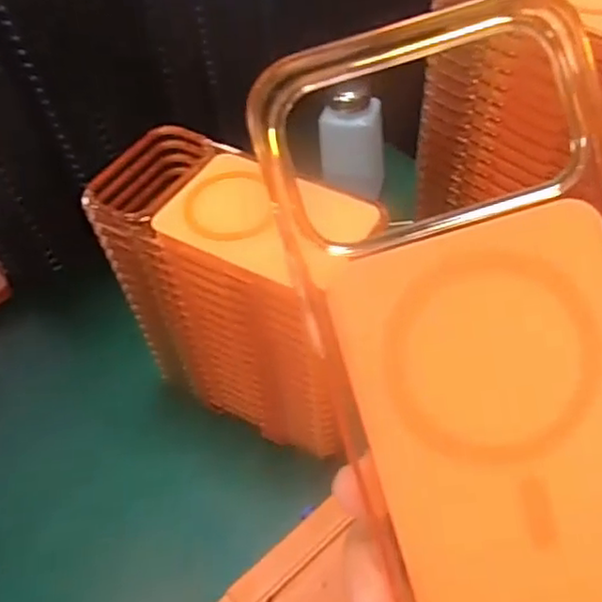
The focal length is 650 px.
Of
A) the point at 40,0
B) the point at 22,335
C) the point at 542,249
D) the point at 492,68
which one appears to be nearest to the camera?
the point at 542,249

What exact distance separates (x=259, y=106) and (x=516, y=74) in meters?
0.261

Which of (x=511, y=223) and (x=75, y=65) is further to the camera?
(x=75, y=65)

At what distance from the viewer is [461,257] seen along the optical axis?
0.159 metres

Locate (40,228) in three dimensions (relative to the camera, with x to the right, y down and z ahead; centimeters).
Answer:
(-23.0, -6.7, 61.2)

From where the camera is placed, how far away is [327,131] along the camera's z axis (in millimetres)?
601

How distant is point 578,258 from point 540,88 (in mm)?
237

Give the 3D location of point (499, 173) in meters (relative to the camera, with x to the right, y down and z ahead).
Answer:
(0.131, -0.084, 0.412)

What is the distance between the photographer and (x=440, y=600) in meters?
0.168

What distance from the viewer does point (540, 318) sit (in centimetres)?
15.8

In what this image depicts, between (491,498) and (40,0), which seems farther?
(40,0)

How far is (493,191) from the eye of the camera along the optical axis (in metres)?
0.423

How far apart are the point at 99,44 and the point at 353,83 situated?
219mm

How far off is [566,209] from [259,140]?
7.6 centimetres

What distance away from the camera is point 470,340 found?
0.161 metres

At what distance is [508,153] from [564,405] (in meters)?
0.273

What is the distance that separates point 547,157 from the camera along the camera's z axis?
375 mm

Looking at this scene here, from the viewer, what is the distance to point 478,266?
15.9cm

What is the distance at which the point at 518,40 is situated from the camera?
1.132 feet

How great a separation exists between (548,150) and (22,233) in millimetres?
460

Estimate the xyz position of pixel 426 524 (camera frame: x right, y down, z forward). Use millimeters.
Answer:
(33, 56, 166)

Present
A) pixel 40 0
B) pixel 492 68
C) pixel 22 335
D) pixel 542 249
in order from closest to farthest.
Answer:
pixel 542 249 < pixel 492 68 < pixel 40 0 < pixel 22 335
